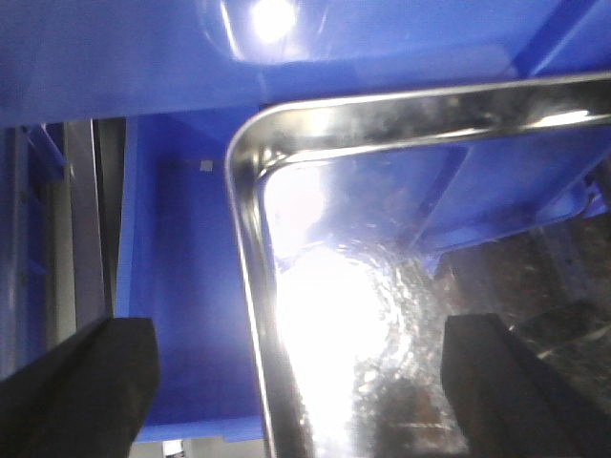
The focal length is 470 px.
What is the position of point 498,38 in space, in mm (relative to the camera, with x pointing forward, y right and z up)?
(199, 85, 73)

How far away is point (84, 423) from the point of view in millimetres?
80

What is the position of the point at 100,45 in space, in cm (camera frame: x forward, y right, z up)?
(16.0, -6.6, 5.7)

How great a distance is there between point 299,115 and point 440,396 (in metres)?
0.145

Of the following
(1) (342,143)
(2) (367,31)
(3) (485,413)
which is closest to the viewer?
(3) (485,413)

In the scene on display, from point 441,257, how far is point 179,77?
164 millimetres

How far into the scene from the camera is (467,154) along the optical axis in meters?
0.238

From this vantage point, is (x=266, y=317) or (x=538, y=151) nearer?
(x=266, y=317)

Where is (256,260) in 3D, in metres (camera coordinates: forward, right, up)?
(0.193, -0.016, -0.020)

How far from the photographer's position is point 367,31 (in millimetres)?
177

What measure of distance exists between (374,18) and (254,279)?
108 mm

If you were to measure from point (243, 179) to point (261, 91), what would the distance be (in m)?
0.041

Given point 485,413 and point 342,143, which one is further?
point 342,143

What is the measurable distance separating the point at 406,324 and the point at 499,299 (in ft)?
0.167

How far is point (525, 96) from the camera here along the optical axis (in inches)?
8.76

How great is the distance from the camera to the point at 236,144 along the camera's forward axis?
0.204 metres

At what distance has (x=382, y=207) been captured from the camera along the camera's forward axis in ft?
0.825

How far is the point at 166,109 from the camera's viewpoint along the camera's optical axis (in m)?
0.201

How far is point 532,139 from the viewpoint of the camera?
23.9 cm

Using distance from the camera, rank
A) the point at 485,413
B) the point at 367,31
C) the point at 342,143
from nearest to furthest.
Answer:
1. the point at 485,413
2. the point at 367,31
3. the point at 342,143

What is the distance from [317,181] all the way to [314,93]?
4.6cm

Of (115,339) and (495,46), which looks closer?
(115,339)

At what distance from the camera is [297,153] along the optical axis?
0.223 metres
